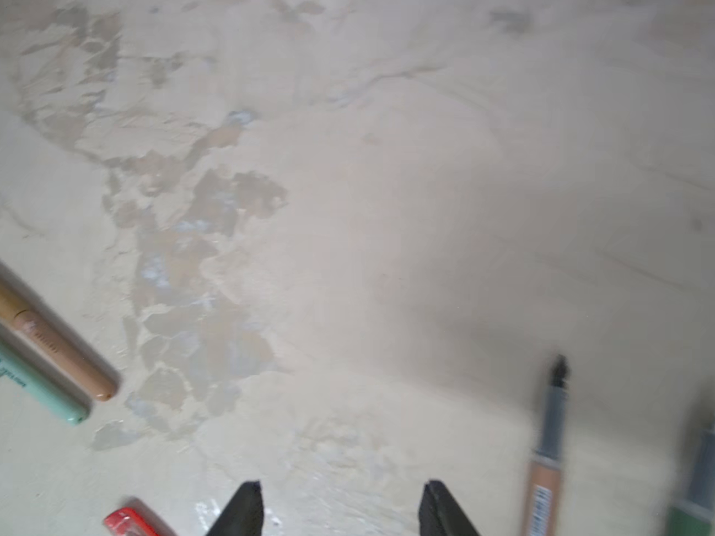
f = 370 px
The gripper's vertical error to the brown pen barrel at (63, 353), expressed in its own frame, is 38 mm down.
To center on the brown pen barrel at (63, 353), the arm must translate left.
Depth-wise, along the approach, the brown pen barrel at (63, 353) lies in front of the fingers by 118 mm.
